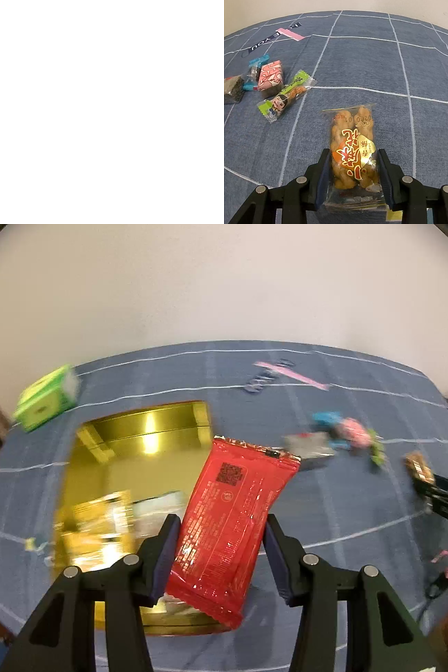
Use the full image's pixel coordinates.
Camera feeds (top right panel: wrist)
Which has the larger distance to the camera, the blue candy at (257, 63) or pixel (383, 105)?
The blue candy at (257, 63)
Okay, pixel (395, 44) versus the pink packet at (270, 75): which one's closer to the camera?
The pink packet at (270, 75)
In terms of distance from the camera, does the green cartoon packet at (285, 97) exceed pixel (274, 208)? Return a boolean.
True
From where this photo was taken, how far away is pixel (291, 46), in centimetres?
23.4 cm
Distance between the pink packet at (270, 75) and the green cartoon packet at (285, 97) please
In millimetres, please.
42 mm
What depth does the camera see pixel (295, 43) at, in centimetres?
23.8 cm
